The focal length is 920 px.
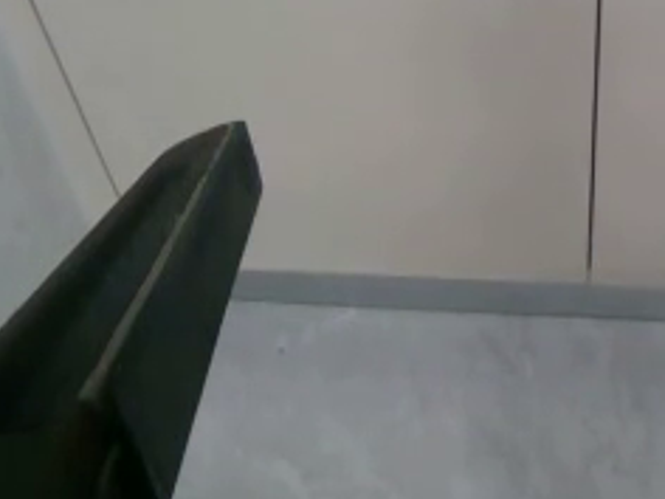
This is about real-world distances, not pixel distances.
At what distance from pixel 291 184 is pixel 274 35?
143 millimetres

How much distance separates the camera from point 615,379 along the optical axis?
2.733ft

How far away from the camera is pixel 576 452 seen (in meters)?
0.791

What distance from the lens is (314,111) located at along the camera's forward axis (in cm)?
69.7

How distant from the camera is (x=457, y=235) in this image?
76.3 centimetres

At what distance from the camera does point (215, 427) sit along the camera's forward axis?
883mm

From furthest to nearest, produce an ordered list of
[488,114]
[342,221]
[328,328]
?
1. [328,328]
2. [342,221]
3. [488,114]

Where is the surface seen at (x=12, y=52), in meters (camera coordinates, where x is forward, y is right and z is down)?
(0.716, -0.224, -0.143)

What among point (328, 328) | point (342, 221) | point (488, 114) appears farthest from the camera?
point (328, 328)

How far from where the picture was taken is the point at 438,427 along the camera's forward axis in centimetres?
83.7

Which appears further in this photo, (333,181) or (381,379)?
(381,379)

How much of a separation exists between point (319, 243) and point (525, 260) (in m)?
0.176

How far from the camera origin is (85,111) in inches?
29.44

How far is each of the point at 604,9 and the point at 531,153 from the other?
139 mm

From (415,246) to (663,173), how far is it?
22.1cm

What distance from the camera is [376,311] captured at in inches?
36.93

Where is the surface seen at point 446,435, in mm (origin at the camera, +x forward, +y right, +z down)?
(829, 104, 166)

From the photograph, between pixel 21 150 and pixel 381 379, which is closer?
pixel 21 150

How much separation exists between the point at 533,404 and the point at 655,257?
0.610 ft

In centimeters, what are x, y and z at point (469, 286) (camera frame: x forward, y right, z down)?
(87.7, 13.2, 3.6)

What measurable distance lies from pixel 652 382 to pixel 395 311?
0.861ft

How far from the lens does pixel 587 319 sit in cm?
88.6
